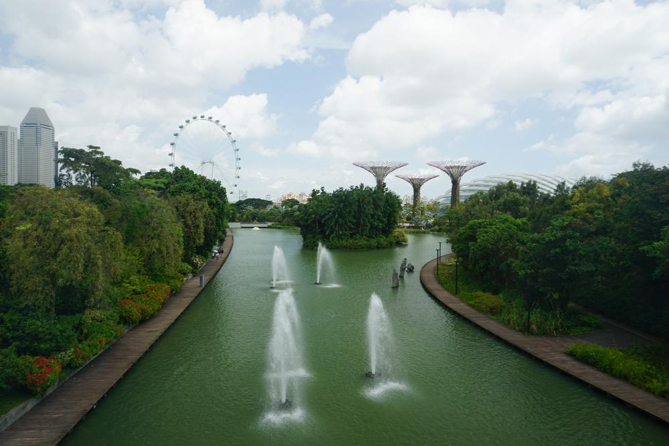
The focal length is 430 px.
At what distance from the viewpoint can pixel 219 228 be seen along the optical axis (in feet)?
126

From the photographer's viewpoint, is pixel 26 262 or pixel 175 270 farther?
pixel 175 270

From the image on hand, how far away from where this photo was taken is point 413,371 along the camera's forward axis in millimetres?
14531

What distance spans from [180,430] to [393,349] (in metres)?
8.45

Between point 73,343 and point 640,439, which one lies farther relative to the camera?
point 73,343

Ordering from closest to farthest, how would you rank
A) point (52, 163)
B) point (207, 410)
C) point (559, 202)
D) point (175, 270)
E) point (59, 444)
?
point (59, 444), point (207, 410), point (175, 270), point (559, 202), point (52, 163)

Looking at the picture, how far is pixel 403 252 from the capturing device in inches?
1885

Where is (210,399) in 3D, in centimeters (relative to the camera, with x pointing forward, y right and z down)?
(1232, -357, 507)

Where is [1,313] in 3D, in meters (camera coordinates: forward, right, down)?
(12.55, -9.75, 2.66)

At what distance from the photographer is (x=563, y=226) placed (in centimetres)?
1891

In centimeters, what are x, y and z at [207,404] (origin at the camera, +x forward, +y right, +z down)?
(1205, -359, 509)

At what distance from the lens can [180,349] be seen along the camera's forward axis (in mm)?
16328

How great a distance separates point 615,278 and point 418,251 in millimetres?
29088

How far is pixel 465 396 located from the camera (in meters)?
12.8

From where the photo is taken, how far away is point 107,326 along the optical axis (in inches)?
607

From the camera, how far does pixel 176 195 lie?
116 ft

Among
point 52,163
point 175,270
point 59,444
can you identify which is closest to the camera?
point 59,444

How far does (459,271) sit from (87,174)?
2831 centimetres

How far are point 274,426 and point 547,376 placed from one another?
908 centimetres

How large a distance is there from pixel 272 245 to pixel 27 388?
42.2m

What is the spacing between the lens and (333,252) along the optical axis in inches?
1818

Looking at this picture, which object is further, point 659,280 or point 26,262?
point 659,280

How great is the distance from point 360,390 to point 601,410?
668 cm
